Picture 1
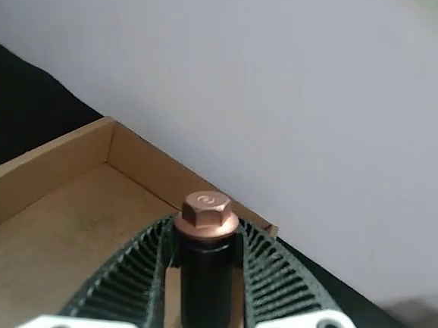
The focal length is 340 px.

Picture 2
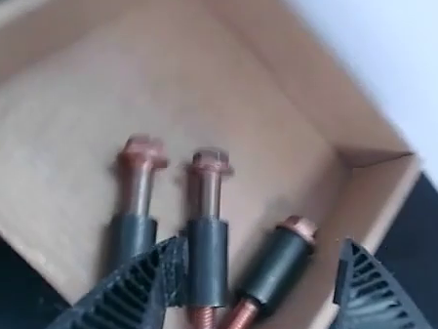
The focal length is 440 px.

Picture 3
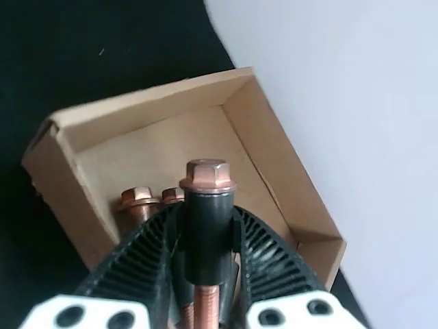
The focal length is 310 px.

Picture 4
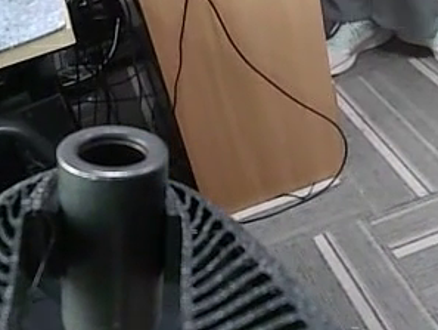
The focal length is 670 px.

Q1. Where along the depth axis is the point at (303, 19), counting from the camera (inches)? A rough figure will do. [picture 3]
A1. roughly 11 inches

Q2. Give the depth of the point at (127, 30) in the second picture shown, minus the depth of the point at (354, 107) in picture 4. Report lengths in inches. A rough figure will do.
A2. -52 inches

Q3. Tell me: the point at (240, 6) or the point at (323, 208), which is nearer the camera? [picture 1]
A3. the point at (240, 6)

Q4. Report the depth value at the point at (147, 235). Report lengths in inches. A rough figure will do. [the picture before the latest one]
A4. roughly 4 inches

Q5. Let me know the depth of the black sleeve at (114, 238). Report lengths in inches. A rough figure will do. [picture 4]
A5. roughly 5 inches

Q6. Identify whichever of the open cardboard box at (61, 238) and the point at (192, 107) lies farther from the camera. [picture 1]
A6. the point at (192, 107)

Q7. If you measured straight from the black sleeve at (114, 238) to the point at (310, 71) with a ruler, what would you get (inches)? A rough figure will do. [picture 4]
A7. roughly 41 inches

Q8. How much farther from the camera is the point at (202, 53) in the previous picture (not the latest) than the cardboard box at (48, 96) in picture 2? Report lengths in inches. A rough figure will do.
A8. 5 inches

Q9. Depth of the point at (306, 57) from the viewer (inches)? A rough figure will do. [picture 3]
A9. roughly 11 inches

